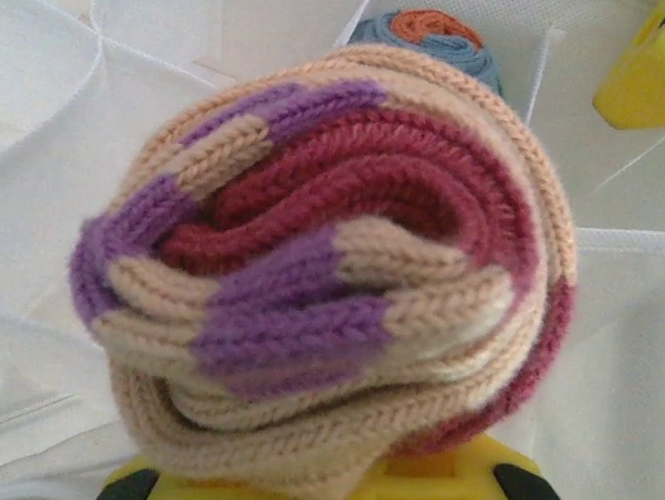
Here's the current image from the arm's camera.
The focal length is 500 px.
Between point (x=616, y=438) and point (x=356, y=138), which is further from where the shot was taken? -> That would be point (x=616, y=438).
Estimate the extra distance from the camera to point (x=593, y=404) compared with point (x=466, y=360). -> Just about 14.8 centimetres.
Need to know the nearer one: point (x=659, y=29) or point (x=463, y=349). -> Point (x=463, y=349) sits closer.
Is point (x=51, y=259) nearer than 40 centimetres to the camera or not? Yes or no? -> yes
Say how far point (x=356, y=138) is from point (x=463, y=349). -> The distance is about 2.5 centimetres.
Checking: how far is point (x=616, y=438) from point (x=593, y=404)? -> I get 1.4 centimetres.
